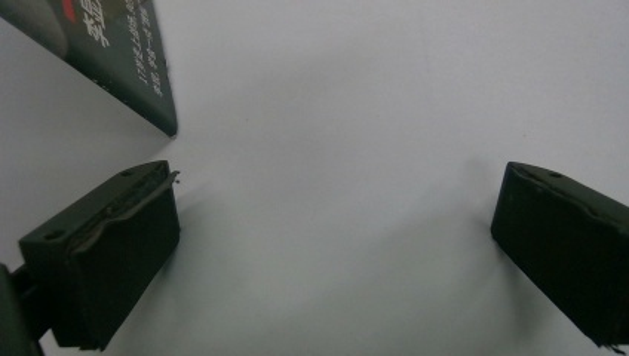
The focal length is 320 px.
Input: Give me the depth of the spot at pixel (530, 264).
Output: 7.6 centimeters
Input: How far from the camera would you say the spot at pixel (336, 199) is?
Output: 10.2 centimeters
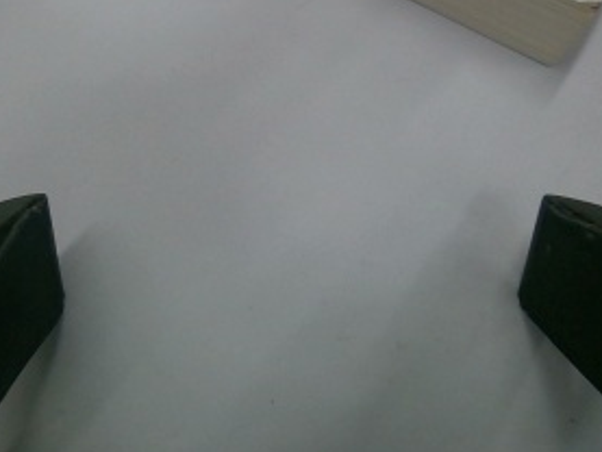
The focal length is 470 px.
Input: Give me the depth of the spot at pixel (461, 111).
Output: 11.7 centimeters
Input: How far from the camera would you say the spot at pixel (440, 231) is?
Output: 10.5 centimeters
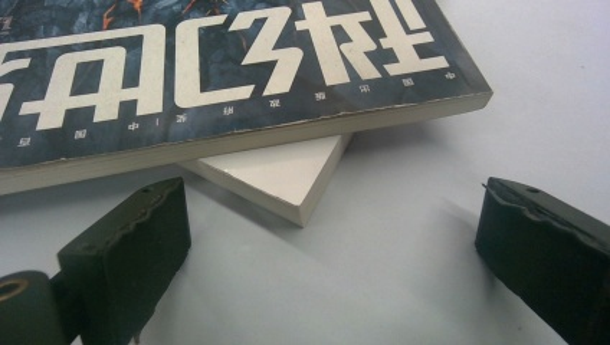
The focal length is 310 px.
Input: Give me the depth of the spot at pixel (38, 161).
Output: 8.0 centimeters
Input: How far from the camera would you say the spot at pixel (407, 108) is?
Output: 8.9 centimeters
